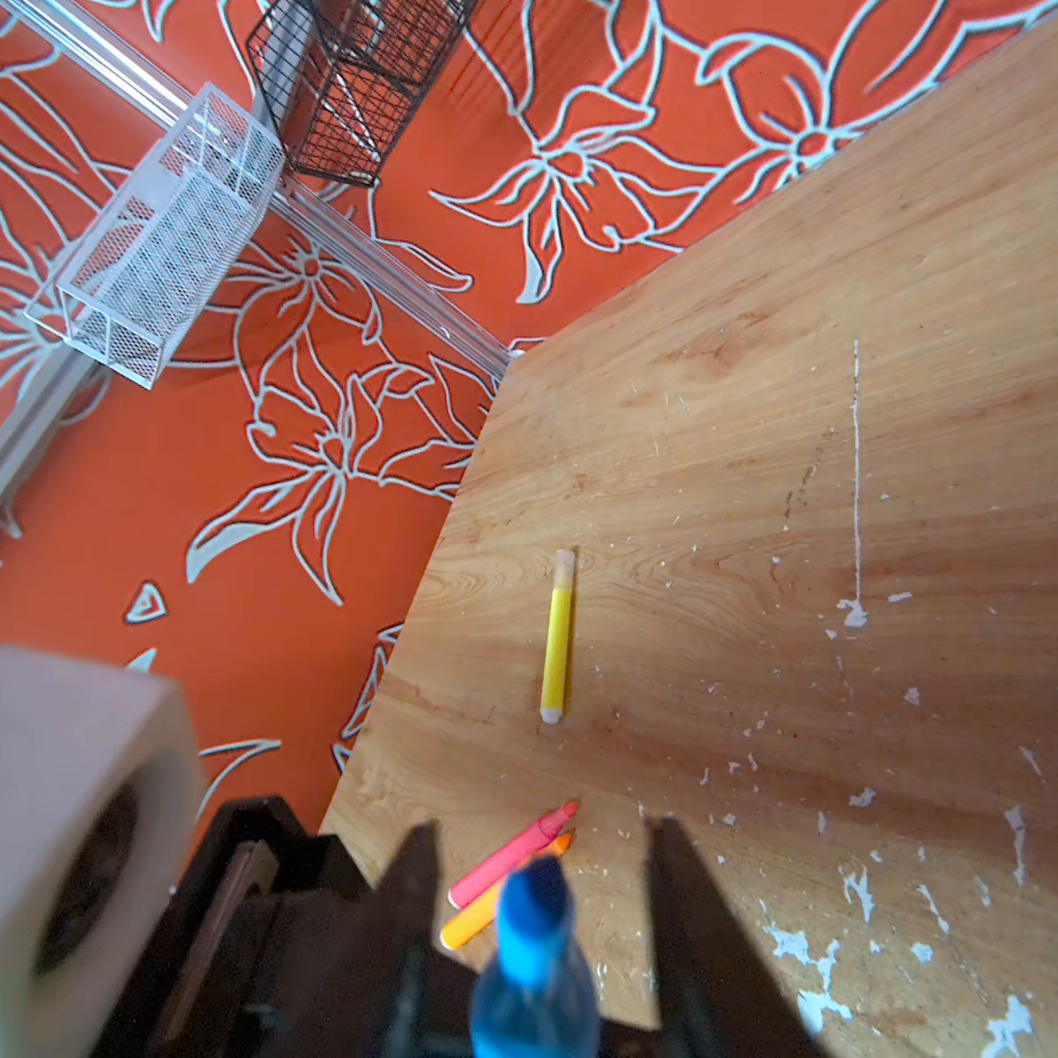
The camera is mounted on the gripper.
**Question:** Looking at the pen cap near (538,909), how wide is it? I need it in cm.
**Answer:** 1.0 cm

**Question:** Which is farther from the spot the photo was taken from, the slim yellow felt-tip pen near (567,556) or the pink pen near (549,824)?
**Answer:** The slim yellow felt-tip pen

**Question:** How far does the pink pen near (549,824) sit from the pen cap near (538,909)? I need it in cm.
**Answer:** 31.2 cm

